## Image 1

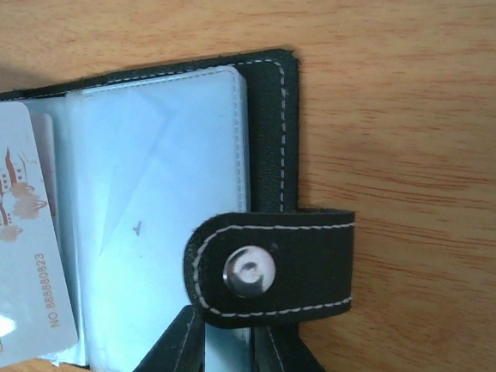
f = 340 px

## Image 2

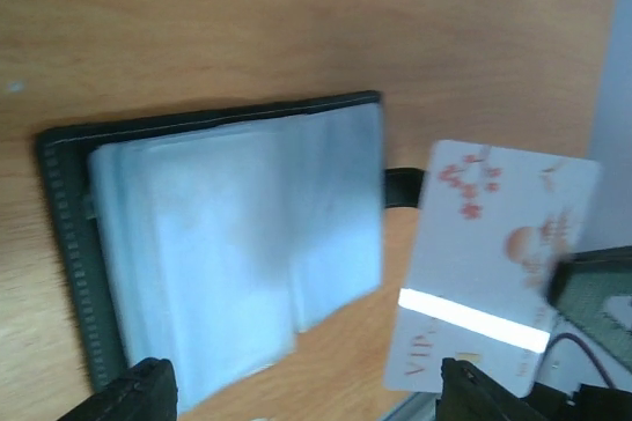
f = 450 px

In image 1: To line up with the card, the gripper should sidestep left.
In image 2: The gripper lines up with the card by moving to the right.
